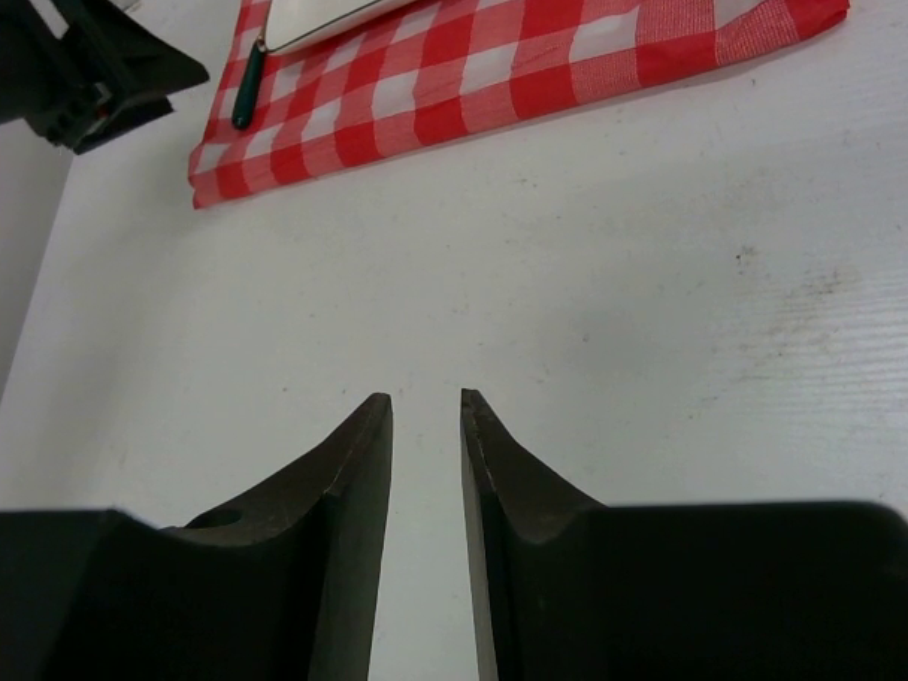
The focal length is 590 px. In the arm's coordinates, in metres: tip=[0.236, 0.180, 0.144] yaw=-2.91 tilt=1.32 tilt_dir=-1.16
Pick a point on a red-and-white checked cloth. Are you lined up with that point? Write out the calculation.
Red-and-white checked cloth: at (521, 42)
Spot straight below the gripper: (608, 466)
Error right in the picture ≈ -0.009 m
Error up in the picture ≈ 0.214 m
Picture right, in the arm's axes = (cos(yaw), sin(yaw)) = (cos(-2.91), sin(-2.91)) = (-0.973, -0.230)
Picture up, in the arm's axes = (-sin(yaw), cos(yaw)) = (0.230, -0.973)
Move = error right × picture right + error up × picture up = -0.009 × (-0.973, -0.230) + 0.214 × (0.230, -0.973) = (0.058, -0.206) m
Target = tip + move = (0.236, 0.180) + (0.058, -0.206) = (0.294, -0.026) m
Length of the move = √(0.058² + (-0.206)²) = 0.214 m
Lined up (within 0.02 m)? 0.214 ≥ 0.02, so no
